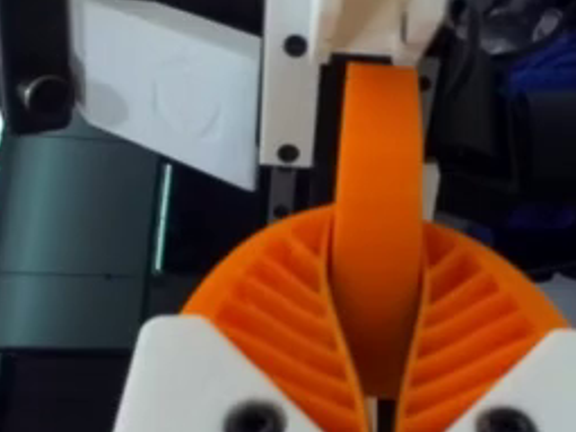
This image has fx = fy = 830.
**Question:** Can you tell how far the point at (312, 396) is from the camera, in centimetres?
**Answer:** 12.1 centimetres

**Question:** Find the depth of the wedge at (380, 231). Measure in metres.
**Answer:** 0.147 metres

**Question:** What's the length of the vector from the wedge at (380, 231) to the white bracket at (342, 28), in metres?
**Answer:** 0.121 metres

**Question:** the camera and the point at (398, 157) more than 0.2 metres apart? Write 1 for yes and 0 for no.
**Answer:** 0

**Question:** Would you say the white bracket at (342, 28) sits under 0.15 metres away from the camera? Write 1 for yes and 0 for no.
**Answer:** 0

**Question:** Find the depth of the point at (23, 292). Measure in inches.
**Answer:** 136.8 inches

